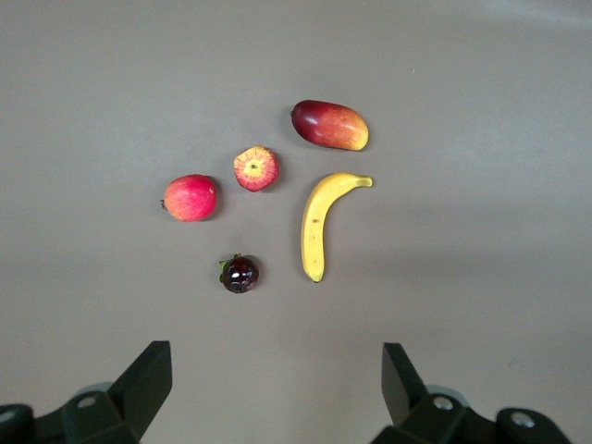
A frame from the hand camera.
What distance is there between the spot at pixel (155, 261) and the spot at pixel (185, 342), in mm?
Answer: I get 157 millimetres.
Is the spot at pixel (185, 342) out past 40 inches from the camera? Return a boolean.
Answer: false
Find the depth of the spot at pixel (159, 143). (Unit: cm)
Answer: Roughly 59.5 centimetres from the viewpoint.
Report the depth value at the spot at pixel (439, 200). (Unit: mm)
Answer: That's 592 millimetres.
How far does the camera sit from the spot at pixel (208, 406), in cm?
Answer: It's about 66.3 centimetres away.
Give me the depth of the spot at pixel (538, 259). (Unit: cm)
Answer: Roughly 59.8 centimetres.
